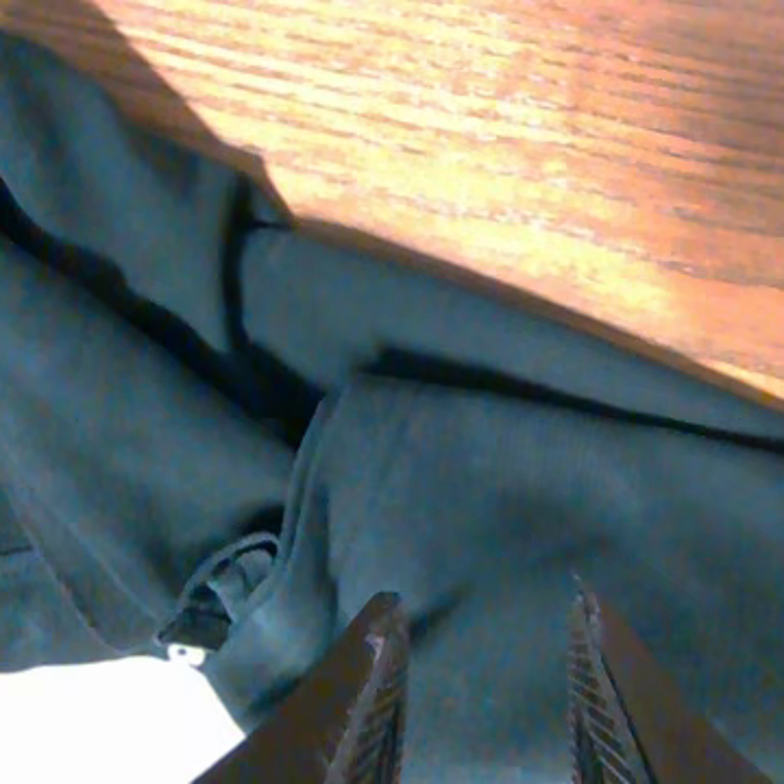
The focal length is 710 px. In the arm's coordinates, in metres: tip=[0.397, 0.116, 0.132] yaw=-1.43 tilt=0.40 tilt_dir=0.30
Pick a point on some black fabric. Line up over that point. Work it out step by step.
Black fabric: at (175, 427)
Spot straight below the gripper: (517, 494)
Gap right in the picture ≈ -0.095 m
Gap up in the picture ≈ 0.020 m
Picture right, in the arm's axes = (cos(yaw), sin(yaw)) = (cos(-1.43), sin(-1.43)) = (0.140, -0.990)
Picture up, in the arm's axes = (-sin(yaw), cos(yaw)) = (0.990, 0.140)
Move = gap right · picture right + gap up · picture up = -0.095 · (0.140, -0.990) + 0.020 · (0.990, 0.140) = (0.007, 0.097) m
Target = tip + move = (0.397, 0.116) + (0.007, 0.097) = (0.404, 0.213) m
Distance to move = √(0.007² + 0.097²) = 0.097 m
Already lined up (within 0.02 m)? 0.097 ≥ 0.02, so no
